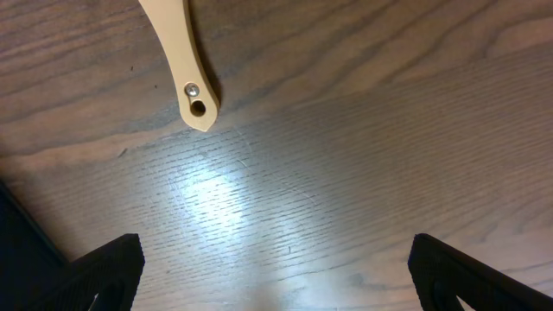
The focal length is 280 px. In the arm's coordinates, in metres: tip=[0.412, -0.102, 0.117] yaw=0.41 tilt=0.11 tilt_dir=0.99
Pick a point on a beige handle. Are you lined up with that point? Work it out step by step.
Beige handle: pixel (168, 13)
Going straight down, the gripper lands at: (259, 139)
Gap right in the picture ~ -0.053 m
Gap up in the picture ~ 0.084 m
Picture right, in the arm's axes = (cos(yaw), sin(yaw)) = (cos(0.41), sin(0.41)) = (0.917, 0.399)
Picture up, in the arm's axes = (-sin(yaw), cos(yaw)) = (-0.399, 0.917)
Move = gap right * picture right + gap up * picture up = -0.053 * (0.917, 0.399) + 0.084 * (-0.399, 0.917) = (-0.082, 0.056) m
New position = tip + move = (0.412, -0.102) + (-0.082, 0.056) = (0.330, -0.046) m
Distance to move = sqrt((-0.082)**2 + 0.056**2) = 0.099 m
Lined up (within 0.02 m)? 0.099 >= 0.02, so no
